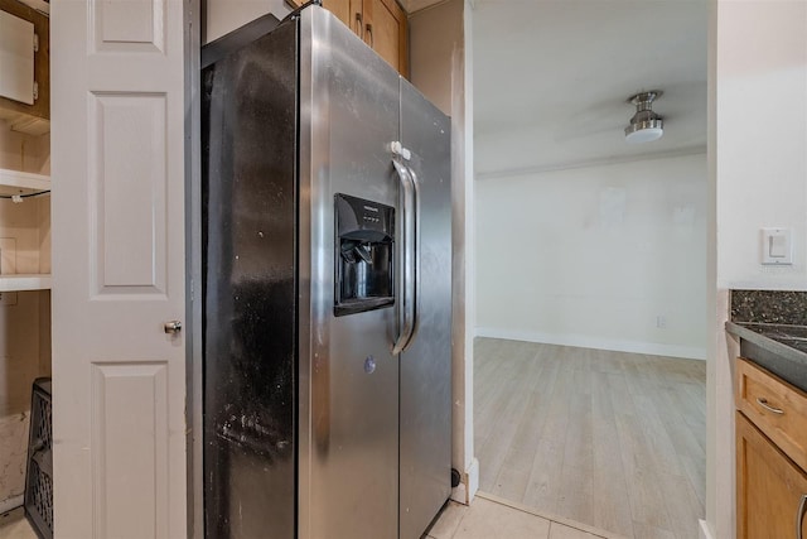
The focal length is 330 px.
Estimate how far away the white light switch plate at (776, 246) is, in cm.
108.4
